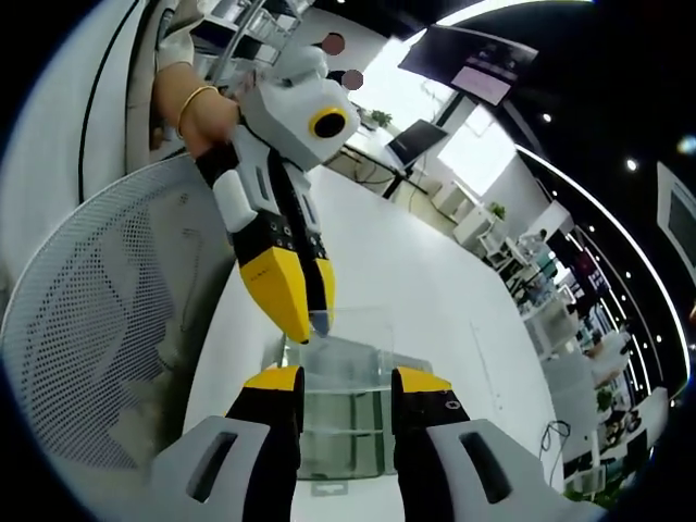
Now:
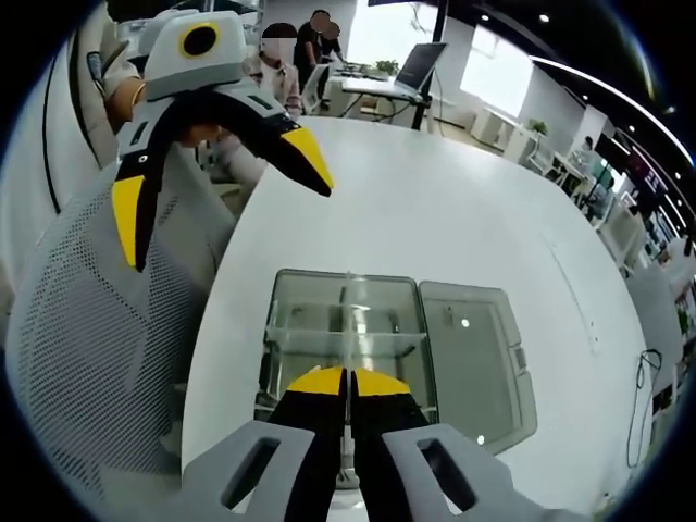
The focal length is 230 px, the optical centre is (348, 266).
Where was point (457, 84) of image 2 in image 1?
[436, 153]
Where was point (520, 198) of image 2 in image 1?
[459, 285]
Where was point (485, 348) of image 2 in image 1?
hidden
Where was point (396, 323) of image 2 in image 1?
[352, 371]
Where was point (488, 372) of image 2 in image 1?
hidden
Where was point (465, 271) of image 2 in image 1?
[403, 343]
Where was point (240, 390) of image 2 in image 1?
hidden
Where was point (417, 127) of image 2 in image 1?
[388, 195]
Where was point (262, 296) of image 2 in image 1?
[256, 334]
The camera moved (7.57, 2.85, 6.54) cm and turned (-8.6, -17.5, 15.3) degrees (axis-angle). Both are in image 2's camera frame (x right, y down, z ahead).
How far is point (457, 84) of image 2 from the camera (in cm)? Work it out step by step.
In image 1: (436, 153)
Lens distortion: too large to triangulate
Estimated depth ≈ 306.3 cm
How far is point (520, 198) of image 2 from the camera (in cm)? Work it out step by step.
In image 1: (459, 285)
Lens distortion: too large to triangulate
Estimated depth ≈ 45.9 cm
